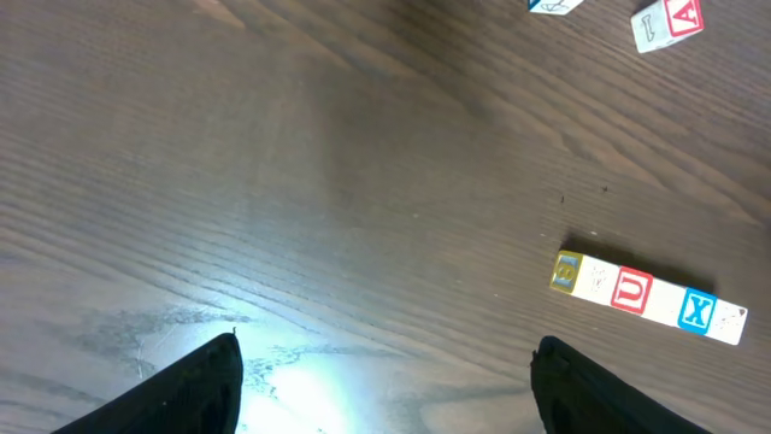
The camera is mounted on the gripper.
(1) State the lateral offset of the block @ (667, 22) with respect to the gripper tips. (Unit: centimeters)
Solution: Right: 20.1 centimeters
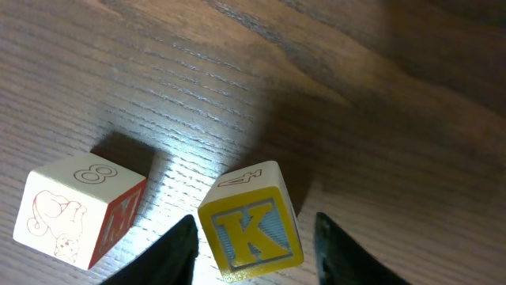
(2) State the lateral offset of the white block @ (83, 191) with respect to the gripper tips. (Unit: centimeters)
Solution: Left: 5.8 centimeters
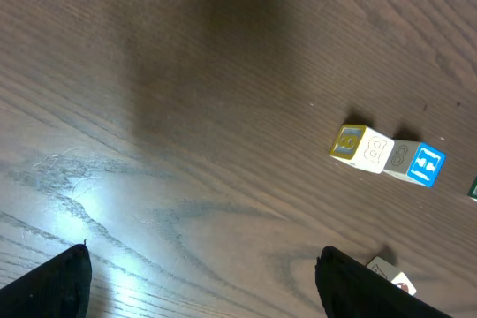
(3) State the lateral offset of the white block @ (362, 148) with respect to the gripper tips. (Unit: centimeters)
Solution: Right: 12.4 centimeters
